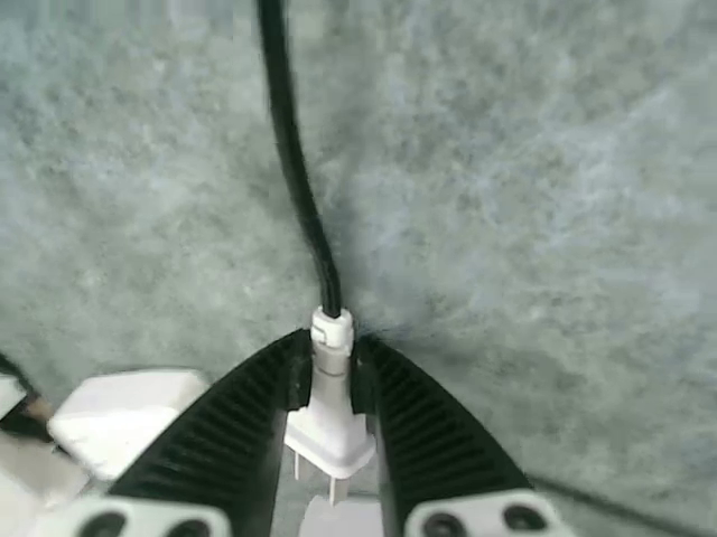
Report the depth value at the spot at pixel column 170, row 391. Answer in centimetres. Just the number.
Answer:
14.3
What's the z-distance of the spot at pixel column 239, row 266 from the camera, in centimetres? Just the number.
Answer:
11.8
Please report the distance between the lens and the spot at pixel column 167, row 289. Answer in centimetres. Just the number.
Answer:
13.2
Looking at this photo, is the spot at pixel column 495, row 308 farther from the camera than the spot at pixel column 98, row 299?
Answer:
no
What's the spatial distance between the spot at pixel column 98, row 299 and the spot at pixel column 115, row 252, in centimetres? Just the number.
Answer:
2.3
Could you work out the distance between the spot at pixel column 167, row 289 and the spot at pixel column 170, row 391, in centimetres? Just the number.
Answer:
3.2
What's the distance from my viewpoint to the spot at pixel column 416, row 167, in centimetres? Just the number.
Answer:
8.9
